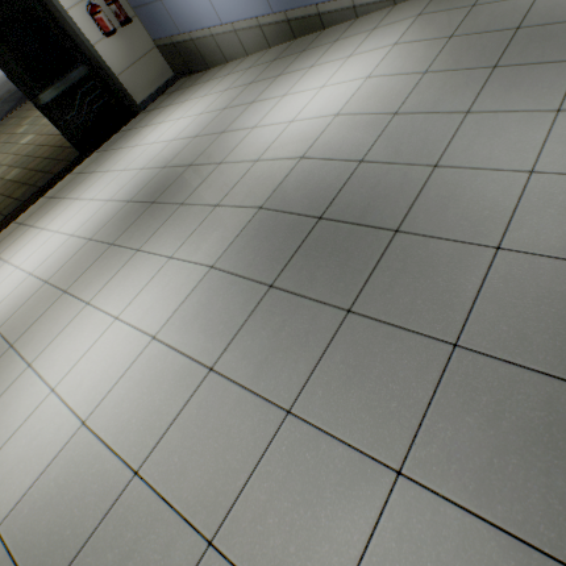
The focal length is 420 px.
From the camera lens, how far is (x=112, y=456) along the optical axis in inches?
79.9

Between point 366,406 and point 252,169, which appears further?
point 252,169

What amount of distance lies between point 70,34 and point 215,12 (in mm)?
2272

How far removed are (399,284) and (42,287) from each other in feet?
10.6

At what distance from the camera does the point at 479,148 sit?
214 cm

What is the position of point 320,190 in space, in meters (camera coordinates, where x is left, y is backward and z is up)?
(-0.24, -2.55, 0.58)

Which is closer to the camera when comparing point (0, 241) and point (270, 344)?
point (270, 344)

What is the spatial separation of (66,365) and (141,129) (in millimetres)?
4422

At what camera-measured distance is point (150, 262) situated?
3.05 m

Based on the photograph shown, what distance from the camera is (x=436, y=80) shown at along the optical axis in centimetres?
274

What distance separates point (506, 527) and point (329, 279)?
1204 millimetres

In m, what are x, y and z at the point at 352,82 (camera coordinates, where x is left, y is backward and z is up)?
(-0.58, -3.30, 1.66)

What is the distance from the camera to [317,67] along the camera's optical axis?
3990 millimetres

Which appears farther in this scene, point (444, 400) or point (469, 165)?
point (469, 165)

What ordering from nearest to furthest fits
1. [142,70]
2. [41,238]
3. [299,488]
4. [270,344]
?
[299,488], [270,344], [41,238], [142,70]

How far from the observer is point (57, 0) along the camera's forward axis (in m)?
5.91

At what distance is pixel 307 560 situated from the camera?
139cm

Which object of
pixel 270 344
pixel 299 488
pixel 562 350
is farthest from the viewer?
pixel 270 344

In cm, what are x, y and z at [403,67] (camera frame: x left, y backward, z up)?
(-94, -305, 167)

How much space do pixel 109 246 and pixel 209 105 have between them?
2406 mm

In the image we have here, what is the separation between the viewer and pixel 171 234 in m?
3.17

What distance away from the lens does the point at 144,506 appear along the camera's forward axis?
5.89 ft

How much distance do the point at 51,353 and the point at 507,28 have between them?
384cm
